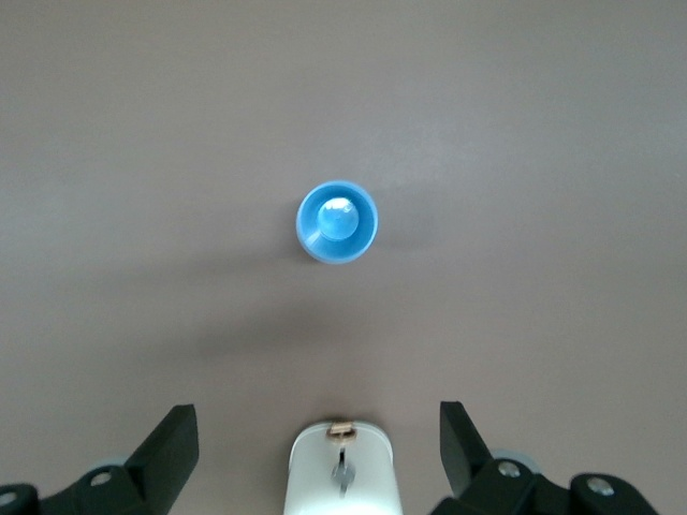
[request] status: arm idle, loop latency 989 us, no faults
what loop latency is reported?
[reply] 989 us
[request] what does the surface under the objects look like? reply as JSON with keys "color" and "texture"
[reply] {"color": "grey", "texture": "smooth"}
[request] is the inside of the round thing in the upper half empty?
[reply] Yes, it looks empty.
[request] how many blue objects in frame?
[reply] There is one blue object.
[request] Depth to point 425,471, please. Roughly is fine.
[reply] Estimated at 58 centimetres.
